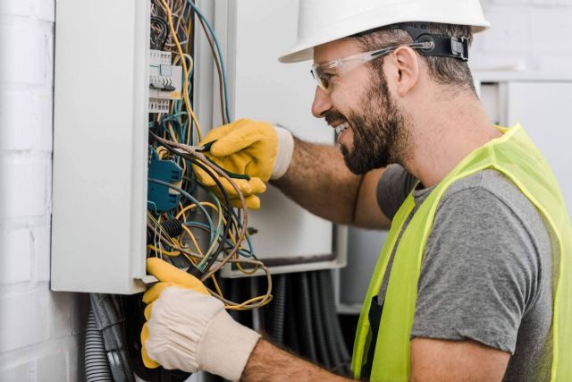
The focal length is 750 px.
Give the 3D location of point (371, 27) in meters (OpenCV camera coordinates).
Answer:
(0.15, -0.29, 1.32)

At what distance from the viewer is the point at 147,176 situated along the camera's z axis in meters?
1.33

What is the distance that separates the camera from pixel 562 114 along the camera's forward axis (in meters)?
2.03

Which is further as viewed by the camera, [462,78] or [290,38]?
[290,38]

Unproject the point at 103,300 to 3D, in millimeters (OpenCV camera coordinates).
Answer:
(-315, 188, 1297)

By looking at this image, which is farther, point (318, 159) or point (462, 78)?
point (318, 159)

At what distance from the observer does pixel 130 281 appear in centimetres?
123

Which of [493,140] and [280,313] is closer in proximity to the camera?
[493,140]

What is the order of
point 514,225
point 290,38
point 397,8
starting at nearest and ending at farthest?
point 514,225
point 397,8
point 290,38

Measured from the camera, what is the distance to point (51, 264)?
1260mm

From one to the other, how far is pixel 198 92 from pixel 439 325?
0.76 m

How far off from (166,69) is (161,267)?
1.18 feet

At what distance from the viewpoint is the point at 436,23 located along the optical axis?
1.34 m

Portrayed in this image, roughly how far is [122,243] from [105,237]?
0.11ft

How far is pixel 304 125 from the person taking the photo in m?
1.82

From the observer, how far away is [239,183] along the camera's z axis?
1.47 meters

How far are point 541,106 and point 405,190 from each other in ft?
1.79

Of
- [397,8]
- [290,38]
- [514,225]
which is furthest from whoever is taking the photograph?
[290,38]

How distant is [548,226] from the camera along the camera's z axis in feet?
3.88

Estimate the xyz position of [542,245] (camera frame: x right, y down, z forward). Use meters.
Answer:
(0.39, 0.08, 1.14)

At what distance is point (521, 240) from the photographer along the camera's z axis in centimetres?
109

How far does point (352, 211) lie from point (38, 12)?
0.94 m

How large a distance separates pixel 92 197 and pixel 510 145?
2.28 ft
